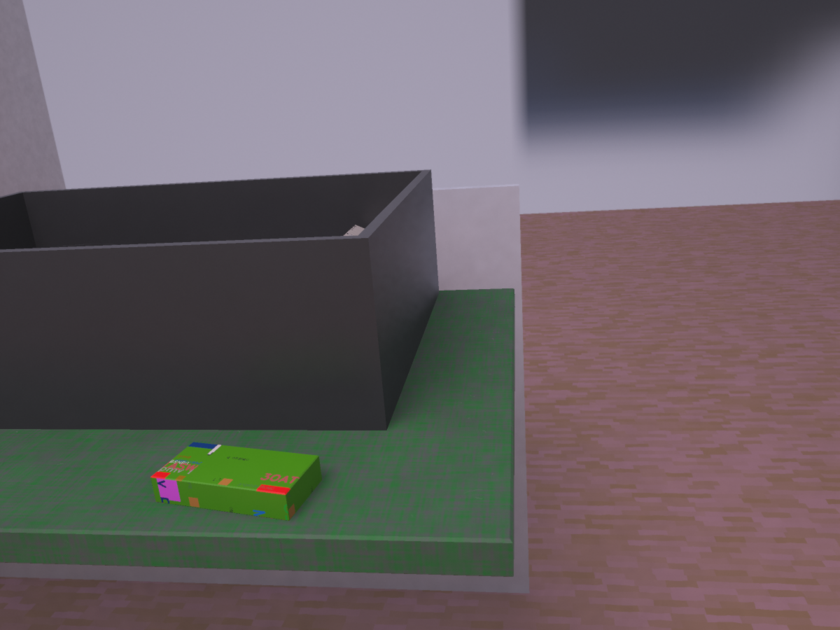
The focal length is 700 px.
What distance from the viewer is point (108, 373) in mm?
629

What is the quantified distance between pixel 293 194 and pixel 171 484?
52.4 cm

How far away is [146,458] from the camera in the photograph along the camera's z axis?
592mm

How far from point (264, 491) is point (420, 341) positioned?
0.346 meters

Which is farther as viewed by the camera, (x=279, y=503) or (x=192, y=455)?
(x=192, y=455)

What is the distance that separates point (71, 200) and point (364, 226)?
1.393ft

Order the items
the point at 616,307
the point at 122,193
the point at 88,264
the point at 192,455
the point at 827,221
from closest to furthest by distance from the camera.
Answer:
the point at 192,455 < the point at 88,264 < the point at 122,193 < the point at 616,307 < the point at 827,221

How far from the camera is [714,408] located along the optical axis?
212.5 centimetres

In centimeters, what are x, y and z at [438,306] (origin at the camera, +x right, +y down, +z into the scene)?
(2.4, -1.1, 92.6)

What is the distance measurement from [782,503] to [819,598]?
32.2cm

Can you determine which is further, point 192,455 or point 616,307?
point 616,307

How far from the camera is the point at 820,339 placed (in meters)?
2.564

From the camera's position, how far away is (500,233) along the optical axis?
1.199 metres

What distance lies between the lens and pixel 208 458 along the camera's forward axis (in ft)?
1.770

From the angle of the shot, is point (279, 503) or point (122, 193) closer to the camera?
point (279, 503)

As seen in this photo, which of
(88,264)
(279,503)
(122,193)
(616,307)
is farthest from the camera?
(616,307)

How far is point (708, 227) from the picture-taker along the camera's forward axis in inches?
170.97

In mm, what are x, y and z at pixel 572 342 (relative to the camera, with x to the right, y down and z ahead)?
(585, 106, 2709)

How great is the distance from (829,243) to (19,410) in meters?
4.103

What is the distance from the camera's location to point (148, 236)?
39.55 inches

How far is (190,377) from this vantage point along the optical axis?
2.031 ft

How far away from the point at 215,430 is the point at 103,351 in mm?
121

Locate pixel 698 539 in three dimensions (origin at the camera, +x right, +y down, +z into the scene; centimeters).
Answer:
(61.6, 49.5, 155.6)
